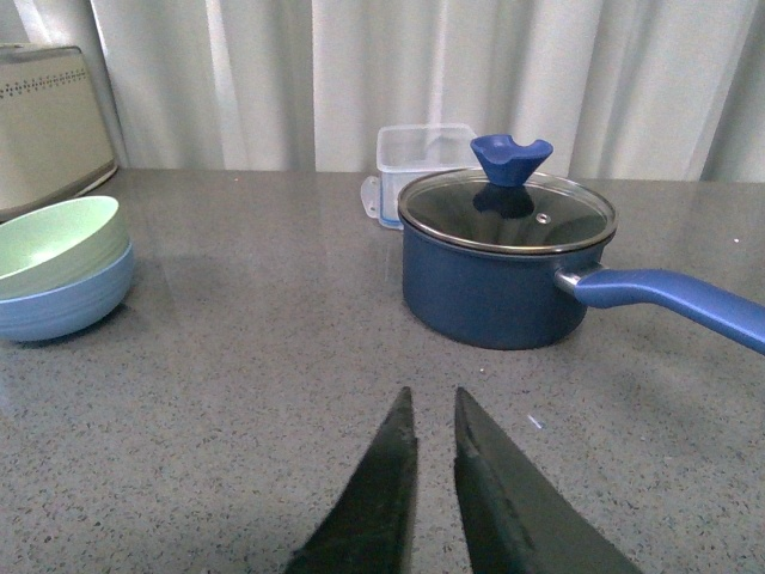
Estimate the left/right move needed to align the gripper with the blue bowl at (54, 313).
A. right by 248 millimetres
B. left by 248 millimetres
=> B
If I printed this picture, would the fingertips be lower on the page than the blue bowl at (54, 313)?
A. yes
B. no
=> A
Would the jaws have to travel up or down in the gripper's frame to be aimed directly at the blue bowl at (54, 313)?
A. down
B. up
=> A
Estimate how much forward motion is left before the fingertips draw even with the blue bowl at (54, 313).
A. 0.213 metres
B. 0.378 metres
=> A
